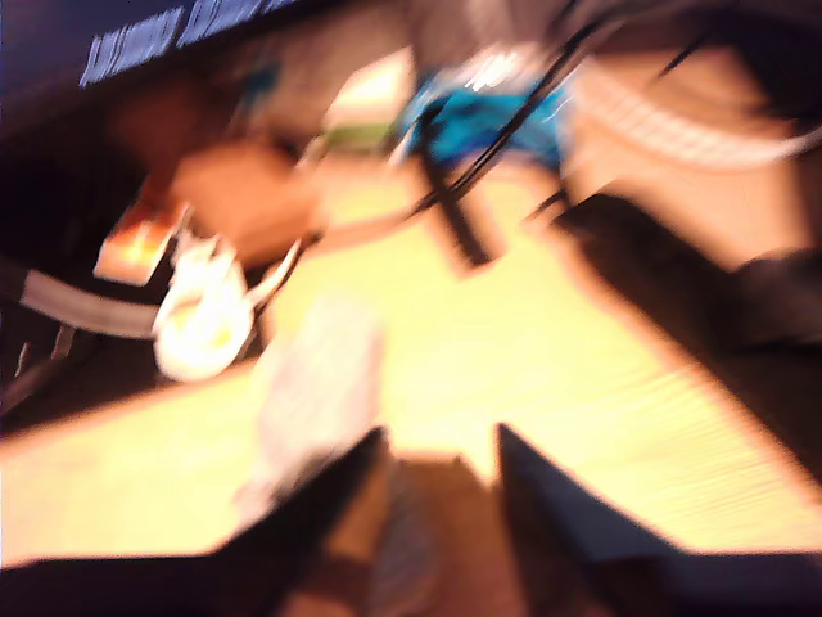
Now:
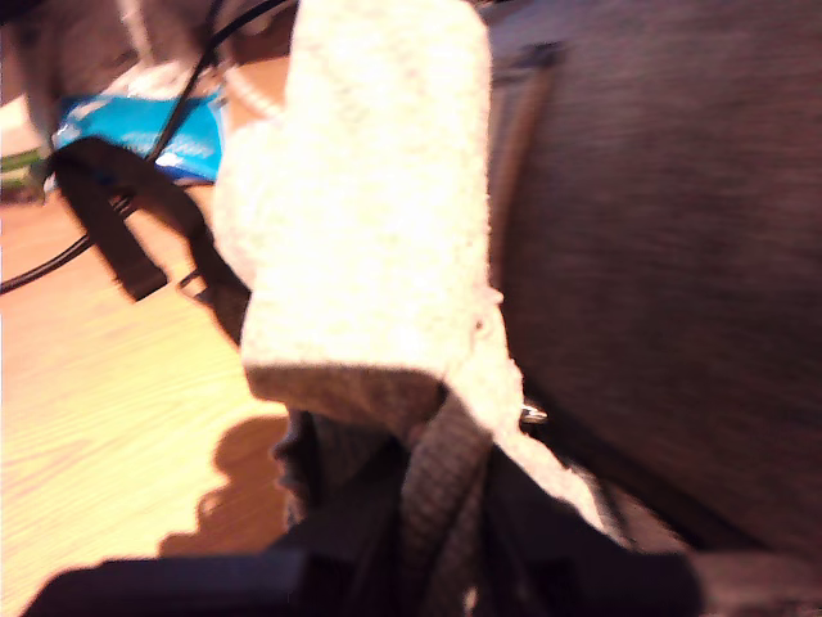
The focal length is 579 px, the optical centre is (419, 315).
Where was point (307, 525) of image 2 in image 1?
on the gripper
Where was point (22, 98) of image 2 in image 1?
[406, 52]
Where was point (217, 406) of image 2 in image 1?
[538, 402]
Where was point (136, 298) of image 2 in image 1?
[464, 270]
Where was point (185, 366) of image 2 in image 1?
[506, 350]
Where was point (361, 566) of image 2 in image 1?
on the gripper
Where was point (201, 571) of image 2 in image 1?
on the gripper
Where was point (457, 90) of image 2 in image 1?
out of view
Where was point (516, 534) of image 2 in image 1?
on the gripper
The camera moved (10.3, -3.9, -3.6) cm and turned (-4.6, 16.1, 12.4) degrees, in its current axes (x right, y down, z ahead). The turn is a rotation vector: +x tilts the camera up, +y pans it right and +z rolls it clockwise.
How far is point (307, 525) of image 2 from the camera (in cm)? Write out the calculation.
Match in image 1: it moves with the camera, so can't triangulate
Estimated depth ≈ 8.8 cm
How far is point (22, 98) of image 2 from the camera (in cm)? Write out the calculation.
Match in image 1: (406, 52)
Lens distortion: small
With the camera's turn undone = (406, 52) rotated by (4.6, -16.1, -12.4) degrees = (165, 3)
Parallax in x = 165 − 22 = 143 px
Pixels from centre = 165 − 419 = -254 px
Depth = (focal length × move right − pixels from centre × move ahead) ÷ parallax = (579 × 10.3 − (-254) × (-3.6)) ÷ 143 = (5963.7 − 914.4) ÷ 143 = 5049.3 ÷ 143 = 35.3 cm
